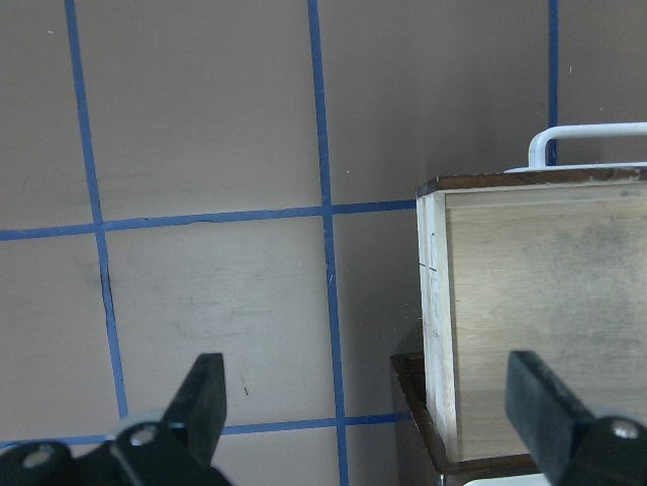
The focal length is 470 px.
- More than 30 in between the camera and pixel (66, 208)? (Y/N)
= N
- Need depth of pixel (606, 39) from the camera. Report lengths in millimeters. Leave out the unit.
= 479
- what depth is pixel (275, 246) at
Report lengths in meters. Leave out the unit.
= 0.499
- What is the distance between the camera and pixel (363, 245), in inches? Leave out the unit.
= 19.7
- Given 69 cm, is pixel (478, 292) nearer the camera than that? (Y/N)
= Y
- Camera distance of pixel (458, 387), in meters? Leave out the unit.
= 0.390
